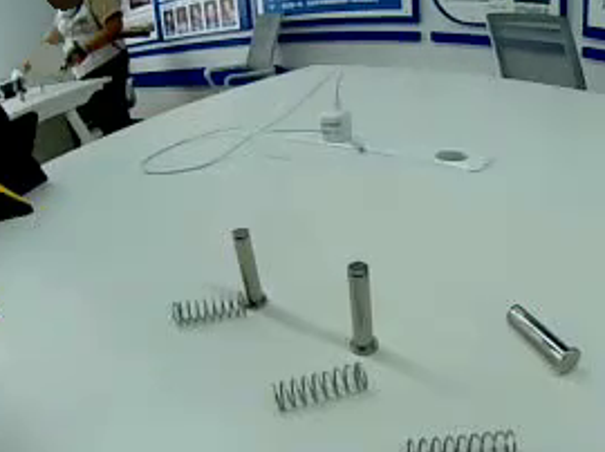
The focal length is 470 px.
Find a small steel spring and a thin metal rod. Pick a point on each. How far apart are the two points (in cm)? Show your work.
Small steel spring: pixel (310, 390), depth: about 25.3 cm
Thin metal rod: pixel (359, 289), depth: about 25.7 cm
Difference across the image: about 6.3 cm
Depth difference = 25.7 - 25.3 = 0.4 cm
Straight-line distance = sqrt(difference across the image^2 + depth difference^2) = sqrt(6.3^2 + 0.4^2) = 6.3 cm
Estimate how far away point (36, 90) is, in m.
2.184
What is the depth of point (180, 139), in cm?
71.8
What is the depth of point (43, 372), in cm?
26.6
